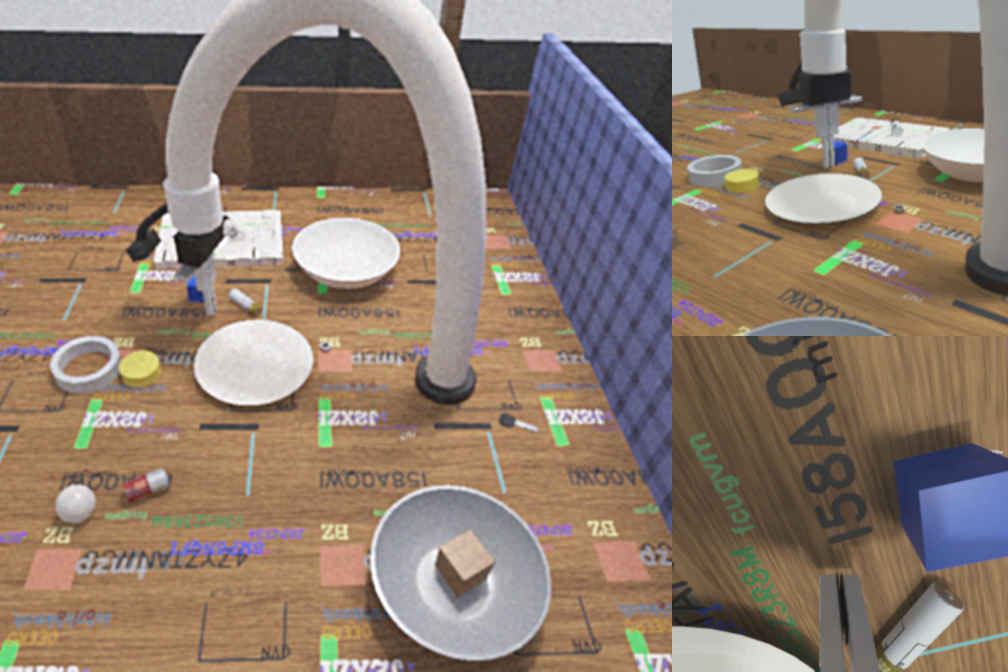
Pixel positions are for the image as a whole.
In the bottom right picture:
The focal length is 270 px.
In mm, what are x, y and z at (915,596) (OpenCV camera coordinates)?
(42, 52, 153)

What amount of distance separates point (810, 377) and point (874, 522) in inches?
2.75

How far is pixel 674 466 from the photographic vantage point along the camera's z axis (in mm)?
113

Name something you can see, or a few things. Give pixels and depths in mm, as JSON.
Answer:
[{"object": "battery", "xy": [918, 628], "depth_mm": 141}, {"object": "cube", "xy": [961, 505], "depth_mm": 91}]

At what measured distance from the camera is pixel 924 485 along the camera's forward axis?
0.295 ft

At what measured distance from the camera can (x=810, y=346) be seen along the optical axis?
9.8 centimetres

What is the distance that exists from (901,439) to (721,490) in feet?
0.27

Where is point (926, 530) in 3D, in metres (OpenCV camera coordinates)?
(0.030, 0.009, 0.094)

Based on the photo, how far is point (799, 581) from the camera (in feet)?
0.47

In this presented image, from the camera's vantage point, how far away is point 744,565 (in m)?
0.14

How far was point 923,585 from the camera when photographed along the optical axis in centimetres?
15.0

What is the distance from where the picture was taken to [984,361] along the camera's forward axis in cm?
10.4

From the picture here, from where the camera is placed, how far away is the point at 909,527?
0.379ft
